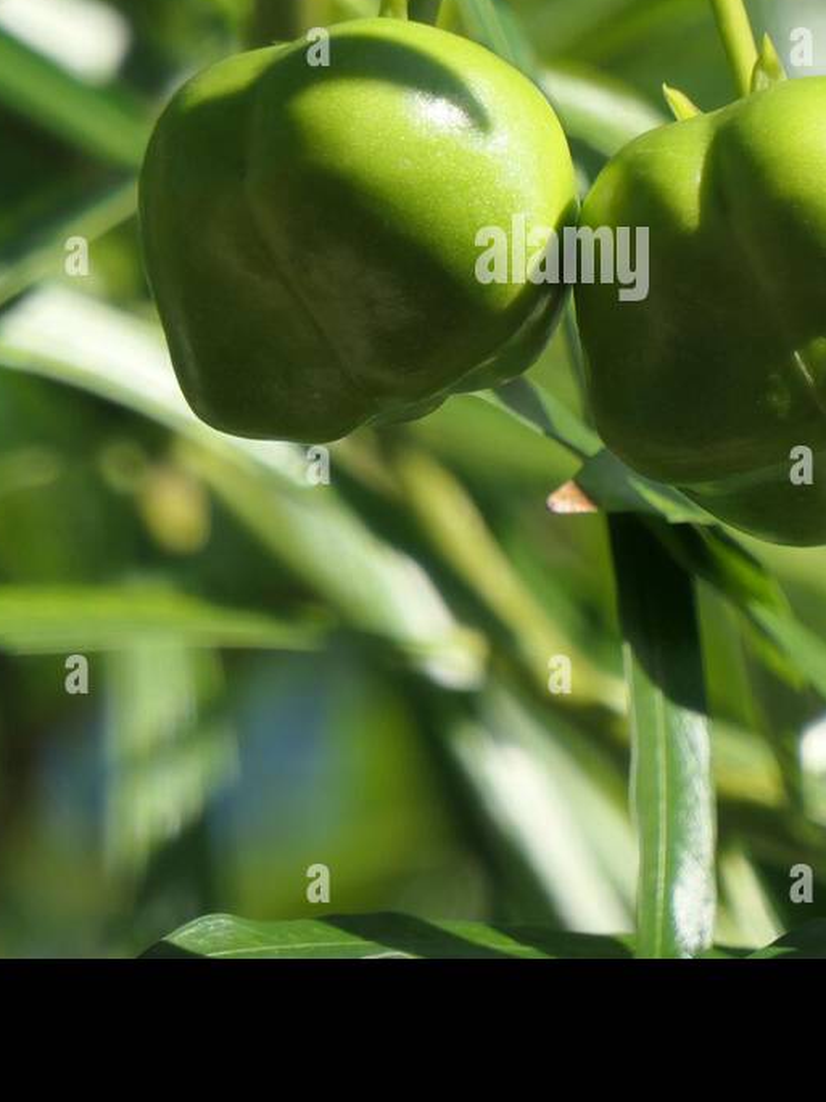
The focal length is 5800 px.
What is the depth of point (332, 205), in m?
0.445
